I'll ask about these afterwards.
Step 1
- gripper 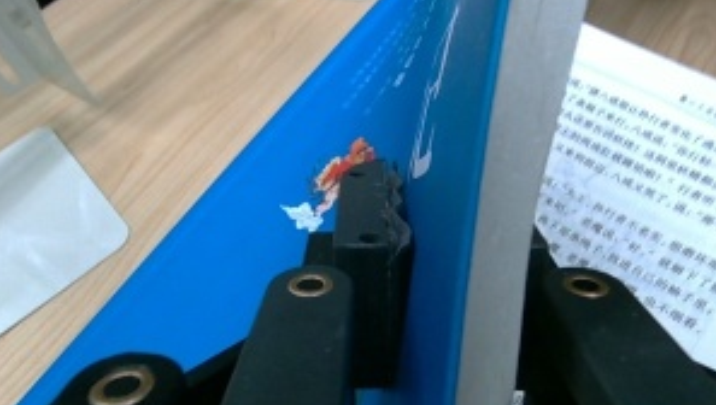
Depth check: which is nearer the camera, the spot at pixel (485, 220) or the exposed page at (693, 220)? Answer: spot at pixel (485, 220)
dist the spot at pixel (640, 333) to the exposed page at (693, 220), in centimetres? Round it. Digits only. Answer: 13
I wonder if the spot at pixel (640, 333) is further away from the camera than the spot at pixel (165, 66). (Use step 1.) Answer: no
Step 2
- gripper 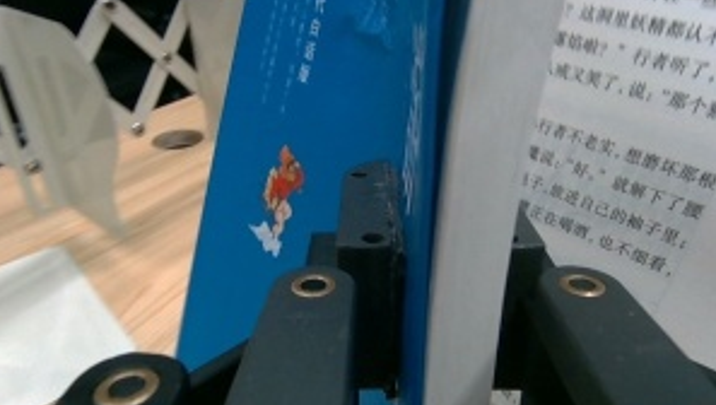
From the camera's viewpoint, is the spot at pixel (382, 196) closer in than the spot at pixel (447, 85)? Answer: no
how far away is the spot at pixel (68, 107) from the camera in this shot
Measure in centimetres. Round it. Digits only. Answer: 31
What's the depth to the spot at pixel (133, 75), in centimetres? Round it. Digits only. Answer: 140
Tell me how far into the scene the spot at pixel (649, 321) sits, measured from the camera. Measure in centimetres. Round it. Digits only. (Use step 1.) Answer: 7
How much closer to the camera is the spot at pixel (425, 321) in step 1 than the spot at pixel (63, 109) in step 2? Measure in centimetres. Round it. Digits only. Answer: 24
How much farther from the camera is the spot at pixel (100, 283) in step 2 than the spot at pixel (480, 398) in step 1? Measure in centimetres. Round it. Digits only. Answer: 27
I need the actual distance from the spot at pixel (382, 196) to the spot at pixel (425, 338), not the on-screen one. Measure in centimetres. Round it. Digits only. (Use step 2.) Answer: 4
